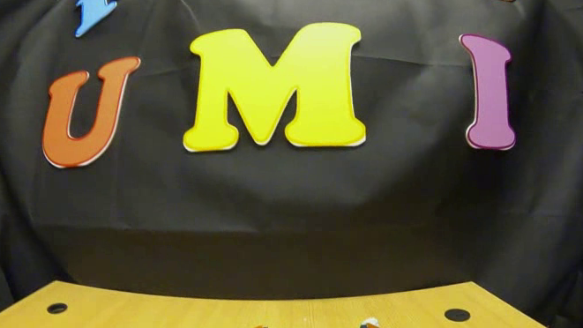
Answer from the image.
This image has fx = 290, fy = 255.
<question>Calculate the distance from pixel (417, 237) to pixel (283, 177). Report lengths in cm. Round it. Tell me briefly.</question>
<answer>They're about 28 cm apart.</answer>
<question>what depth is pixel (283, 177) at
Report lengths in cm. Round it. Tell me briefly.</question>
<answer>Estimated at 49 cm.</answer>
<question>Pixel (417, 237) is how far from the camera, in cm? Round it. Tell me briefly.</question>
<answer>48 cm, roughly.</answer>
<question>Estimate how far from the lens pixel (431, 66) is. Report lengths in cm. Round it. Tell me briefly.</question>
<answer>Its depth is about 50 cm.</answer>
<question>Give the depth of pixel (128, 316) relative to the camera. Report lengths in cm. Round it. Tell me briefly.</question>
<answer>The depth is 38 cm.</answer>
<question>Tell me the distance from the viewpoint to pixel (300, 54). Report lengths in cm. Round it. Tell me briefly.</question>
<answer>I'd estimate 51 cm.</answer>
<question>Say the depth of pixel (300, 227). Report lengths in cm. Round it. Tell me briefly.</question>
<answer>Estimated at 48 cm.</answer>
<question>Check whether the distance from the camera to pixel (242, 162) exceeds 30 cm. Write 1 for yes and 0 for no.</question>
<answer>1</answer>
